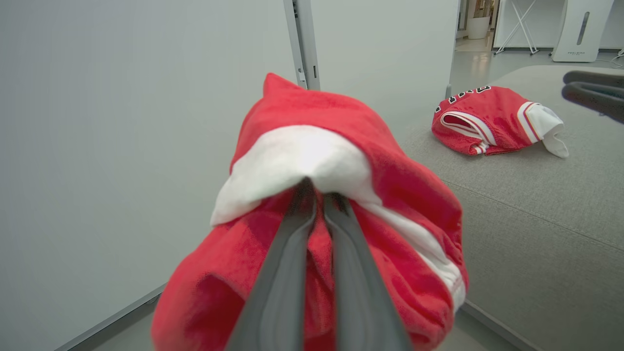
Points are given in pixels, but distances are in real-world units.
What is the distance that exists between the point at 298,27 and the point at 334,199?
0.702 meters

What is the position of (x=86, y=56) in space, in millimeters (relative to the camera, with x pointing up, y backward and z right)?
(197, -391, -394)

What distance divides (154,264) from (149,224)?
11.4 cm

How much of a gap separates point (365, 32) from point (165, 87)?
642 mm

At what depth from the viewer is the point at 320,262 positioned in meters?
0.071

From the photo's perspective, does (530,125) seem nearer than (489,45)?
Yes

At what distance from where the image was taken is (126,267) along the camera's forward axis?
540mm

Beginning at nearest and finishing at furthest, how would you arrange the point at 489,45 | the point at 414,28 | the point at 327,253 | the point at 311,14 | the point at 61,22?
the point at 327,253
the point at 61,22
the point at 311,14
the point at 414,28
the point at 489,45

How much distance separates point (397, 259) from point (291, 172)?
5.5cm

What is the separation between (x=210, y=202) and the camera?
0.628m

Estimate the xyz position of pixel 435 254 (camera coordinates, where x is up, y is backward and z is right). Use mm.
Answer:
(-37, -100, 52)

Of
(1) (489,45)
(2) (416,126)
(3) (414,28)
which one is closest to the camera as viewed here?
(2) (416,126)

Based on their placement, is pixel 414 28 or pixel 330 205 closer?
pixel 330 205

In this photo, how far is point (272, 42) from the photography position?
607 mm

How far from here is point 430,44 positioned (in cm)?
105.9

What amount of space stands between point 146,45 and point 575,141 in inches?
31.96

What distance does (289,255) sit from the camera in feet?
0.210

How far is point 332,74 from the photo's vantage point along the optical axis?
2.503ft

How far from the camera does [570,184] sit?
0.332 meters

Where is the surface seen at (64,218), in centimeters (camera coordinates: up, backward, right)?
(-9.7, -43.6, -48.2)

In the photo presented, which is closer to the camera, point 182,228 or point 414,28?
point 182,228

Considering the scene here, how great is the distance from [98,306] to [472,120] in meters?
0.889

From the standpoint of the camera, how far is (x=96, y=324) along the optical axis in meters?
0.528
